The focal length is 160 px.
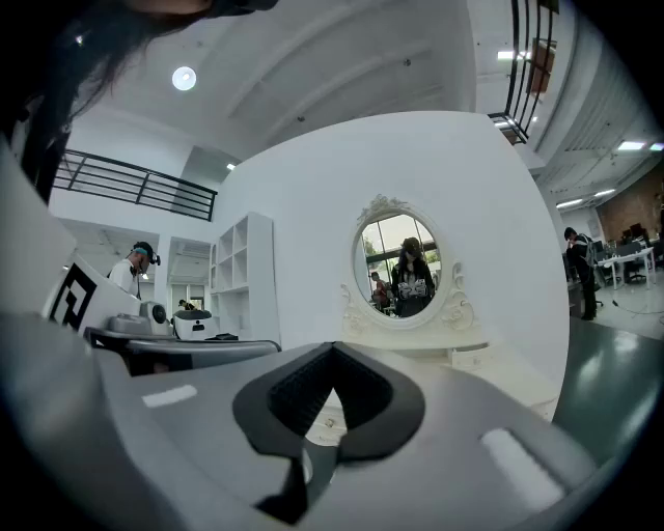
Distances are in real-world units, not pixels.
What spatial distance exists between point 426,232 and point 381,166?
0.486 meters

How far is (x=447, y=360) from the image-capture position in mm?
492

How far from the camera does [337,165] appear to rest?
3.316ft

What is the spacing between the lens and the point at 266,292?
1.176 meters

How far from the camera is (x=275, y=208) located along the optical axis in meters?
1.356

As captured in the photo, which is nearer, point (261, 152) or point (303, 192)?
point (303, 192)

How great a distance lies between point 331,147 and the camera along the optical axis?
1067 millimetres

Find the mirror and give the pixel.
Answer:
(404, 263)

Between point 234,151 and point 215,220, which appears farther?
point 234,151

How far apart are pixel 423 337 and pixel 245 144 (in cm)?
519.7

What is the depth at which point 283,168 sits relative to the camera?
1384 mm

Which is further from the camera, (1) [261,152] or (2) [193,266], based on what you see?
(2) [193,266]

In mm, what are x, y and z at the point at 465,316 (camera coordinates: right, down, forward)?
(575, 230, 542)

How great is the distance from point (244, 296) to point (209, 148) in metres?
4.176

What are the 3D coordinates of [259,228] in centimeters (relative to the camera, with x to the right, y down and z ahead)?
(-63.0, -30.4, 125.8)

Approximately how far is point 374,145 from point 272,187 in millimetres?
1058

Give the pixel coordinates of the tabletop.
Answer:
(499,363)

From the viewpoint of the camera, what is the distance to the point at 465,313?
21.40 inches

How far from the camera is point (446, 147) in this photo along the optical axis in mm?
630
